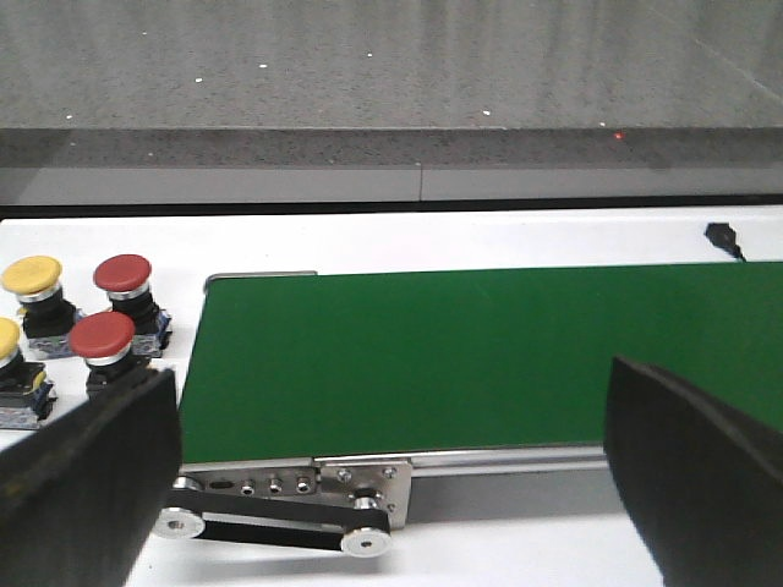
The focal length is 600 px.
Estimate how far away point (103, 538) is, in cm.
7.4
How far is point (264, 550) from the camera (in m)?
0.34
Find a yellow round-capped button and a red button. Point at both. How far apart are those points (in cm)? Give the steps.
Yellow round-capped button: pixel (33, 274), depth: about 41.4 cm
Red button: pixel (124, 272), depth: about 41.8 cm
Gap in the image plane: about 5.9 cm
Depth gap = 41.8 - 41.4 = 0.4 cm
Distance = sqrt(gap in the image plane^2 + depth gap^2) = sqrt(5.9^2 + 0.4^2) = 5.9 cm
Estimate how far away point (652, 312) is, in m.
0.41
